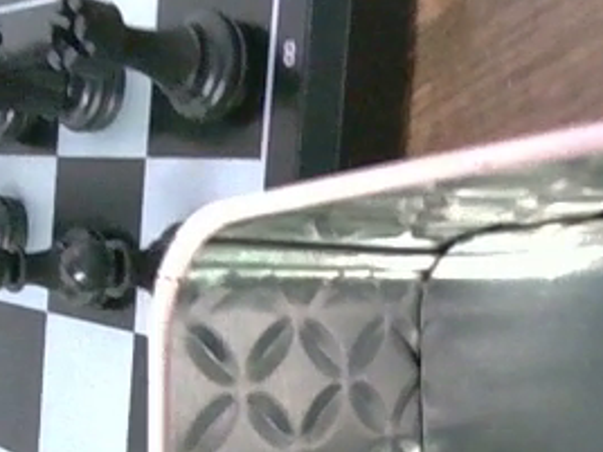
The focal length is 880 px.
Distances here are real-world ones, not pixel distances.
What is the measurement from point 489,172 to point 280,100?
2.90 inches

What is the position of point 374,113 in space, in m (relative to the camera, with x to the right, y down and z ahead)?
(0.011, -0.017, 0.136)

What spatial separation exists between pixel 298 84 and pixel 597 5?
0.046 meters

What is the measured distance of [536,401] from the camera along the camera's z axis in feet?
0.378

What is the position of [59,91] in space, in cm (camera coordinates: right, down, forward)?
(-4.2, -2.4, 16.7)

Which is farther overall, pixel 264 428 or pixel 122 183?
pixel 122 183

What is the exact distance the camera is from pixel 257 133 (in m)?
0.143

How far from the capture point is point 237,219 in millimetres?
88

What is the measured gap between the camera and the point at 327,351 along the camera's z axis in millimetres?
113

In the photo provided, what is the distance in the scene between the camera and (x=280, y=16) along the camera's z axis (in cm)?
14.1

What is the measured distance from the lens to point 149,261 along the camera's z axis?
14.5 cm

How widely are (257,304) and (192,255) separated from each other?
0.012 metres

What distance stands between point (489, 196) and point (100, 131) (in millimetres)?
110

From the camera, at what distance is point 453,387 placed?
0.409 feet

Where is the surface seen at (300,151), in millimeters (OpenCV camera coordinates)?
(0, -11, 137)

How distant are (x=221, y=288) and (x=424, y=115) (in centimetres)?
5.3

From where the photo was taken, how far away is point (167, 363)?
97mm

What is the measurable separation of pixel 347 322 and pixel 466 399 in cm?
2.3

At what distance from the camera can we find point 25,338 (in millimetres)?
195

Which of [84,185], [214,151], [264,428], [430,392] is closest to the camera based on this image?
[264,428]

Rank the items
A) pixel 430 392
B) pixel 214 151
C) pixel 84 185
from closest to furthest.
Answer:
1. pixel 430 392
2. pixel 214 151
3. pixel 84 185

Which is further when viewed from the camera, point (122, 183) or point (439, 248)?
point (122, 183)

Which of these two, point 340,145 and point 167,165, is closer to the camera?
point 340,145
